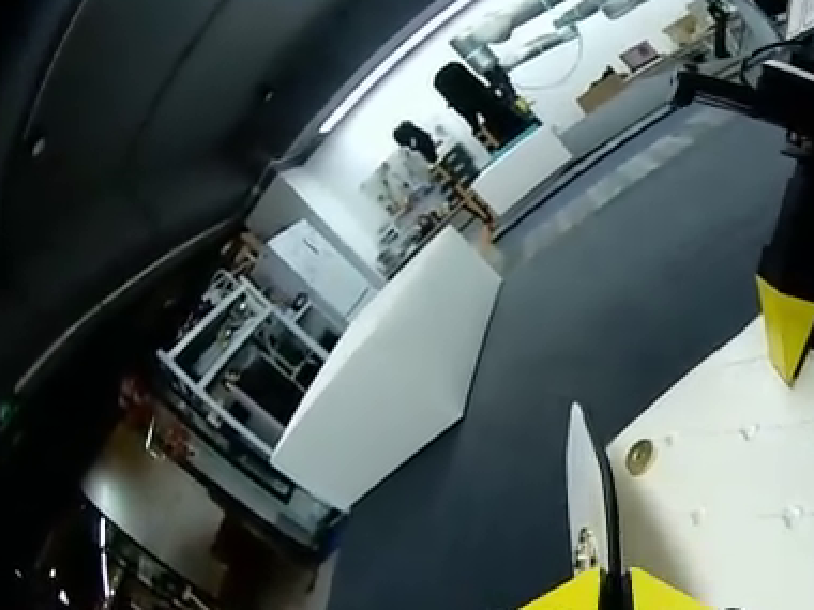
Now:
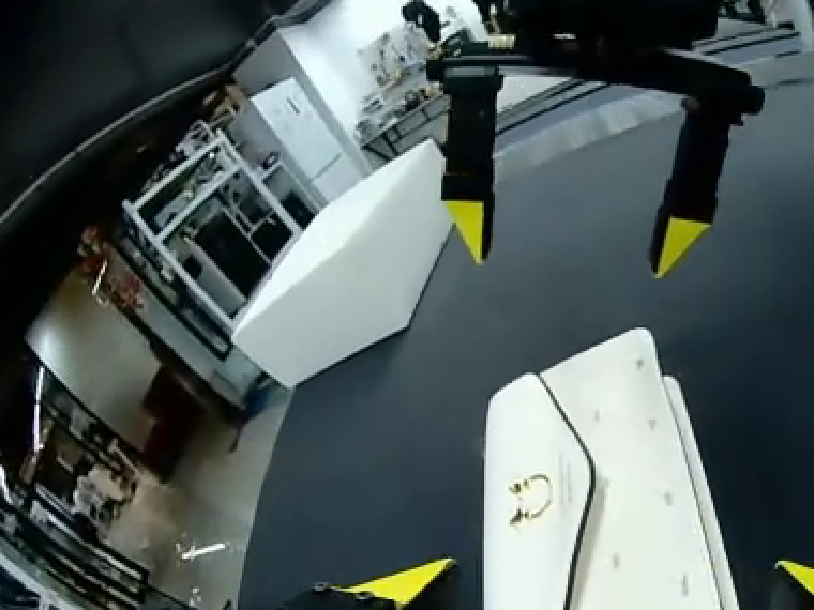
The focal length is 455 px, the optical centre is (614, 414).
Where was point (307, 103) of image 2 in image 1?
[324, 242]
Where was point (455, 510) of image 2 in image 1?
hidden
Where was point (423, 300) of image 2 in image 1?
[474, 388]
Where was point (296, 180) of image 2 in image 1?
[329, 318]
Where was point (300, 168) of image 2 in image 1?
[332, 306]
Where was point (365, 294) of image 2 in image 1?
[408, 385]
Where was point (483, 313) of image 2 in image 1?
[546, 379]
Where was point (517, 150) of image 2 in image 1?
[547, 225]
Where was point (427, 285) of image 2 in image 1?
[477, 371]
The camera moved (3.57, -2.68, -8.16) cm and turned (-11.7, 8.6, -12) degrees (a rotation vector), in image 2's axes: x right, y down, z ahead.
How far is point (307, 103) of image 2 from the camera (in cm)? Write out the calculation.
In image 1: (324, 242)
Lens distortion: too large to triangulate
Estimated depth ≈ 309.1 cm
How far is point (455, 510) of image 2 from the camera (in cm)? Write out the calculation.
In image 1: hidden, so can't triangulate
Estimated depth ≈ 34.6 cm
